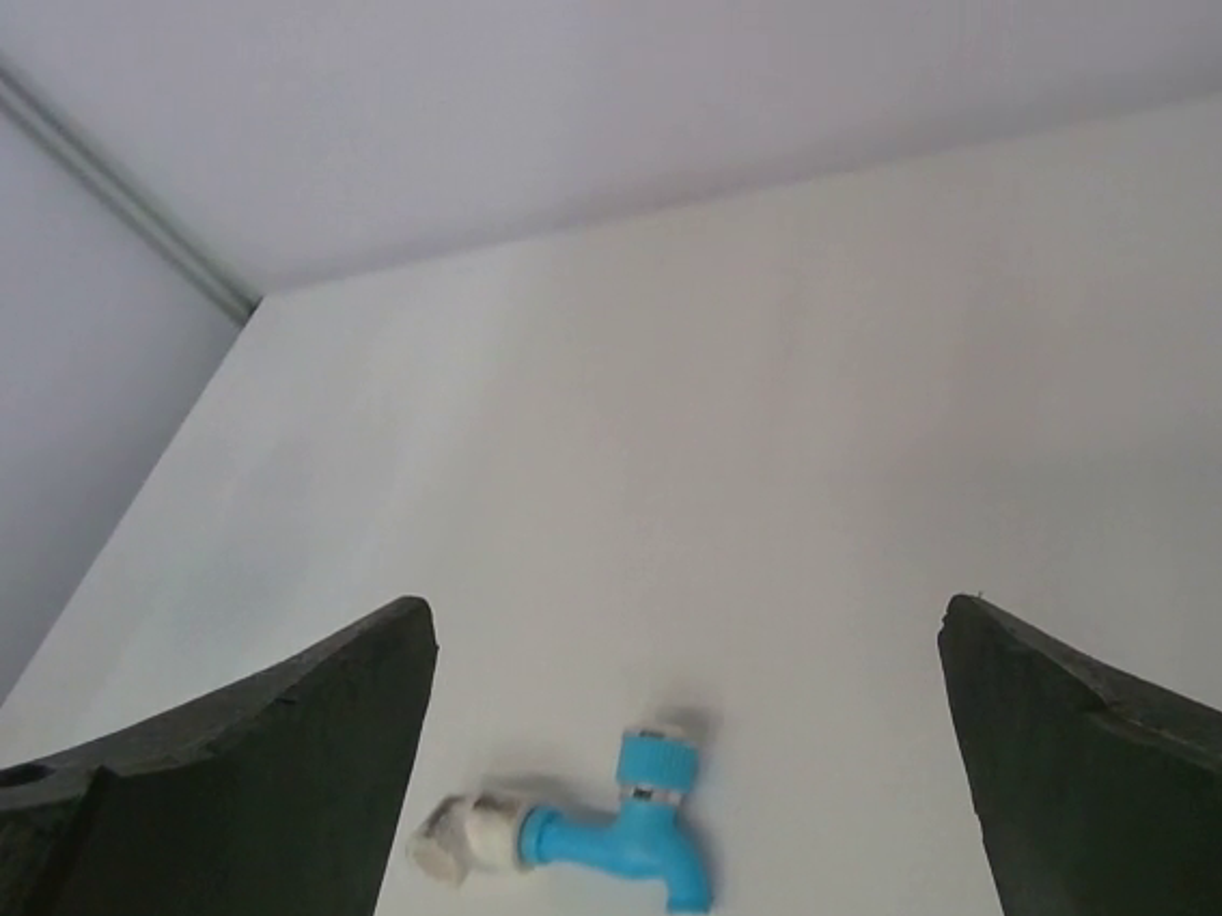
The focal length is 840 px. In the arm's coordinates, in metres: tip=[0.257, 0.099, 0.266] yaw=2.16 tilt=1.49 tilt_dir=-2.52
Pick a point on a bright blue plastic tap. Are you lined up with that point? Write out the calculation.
Bright blue plastic tap: at (643, 845)
Where the gripper would land, going straight down: (928, 880)
Gap right in the image: about -0.122 m
Gap up in the image: about 0.020 m
Image right, in the arm's axes = (cos(yaw), sin(yaw)) = (cos(2.16), sin(2.16)) = (-0.556, 0.831)
Image up, in the arm's axes = (-sin(yaw), cos(yaw)) = (-0.831, -0.556)
Move = gap right * image right + gap up * image up = -0.122 * (-0.556, 0.831) + 0.020 * (-0.831, -0.556) = (0.051, -0.113) m
New position = tip + move = (0.257, 0.099) + (0.051, -0.113) = (0.308, -0.014) m
Distance to move = sqrt(0.051^2 + (-0.113)^2) = 0.124 m
Lined up (within 0.02 m)? 0.124 >= 0.02, so no
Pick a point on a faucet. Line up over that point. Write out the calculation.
Faucet: at (496, 830)
Where the gripper would land, going straight down: (928, 880)
Gap right in the image: about -0.200 m
Gap up in the image: about 0.033 m
Image right, in the arm's axes = (cos(yaw), sin(yaw)) = (cos(2.16), sin(2.16)) = (-0.556, 0.831)
Image up, in the arm's axes = (-sin(yaw), cos(yaw)) = (-0.831, -0.556)
Move = gap right * image right + gap up * image up = -0.200 * (-0.556, 0.831) + 0.033 * (-0.831, -0.556) = (0.084, -0.185) m
New position = tip + move = (0.257, 0.099) + (0.084, -0.185) = (0.341, -0.086) m
Distance to move = sqrt(0.084^2 + (-0.185)^2) = 0.203 m
Lined up before the move (within 0.02 m)? 0.203 >= 0.02, so no
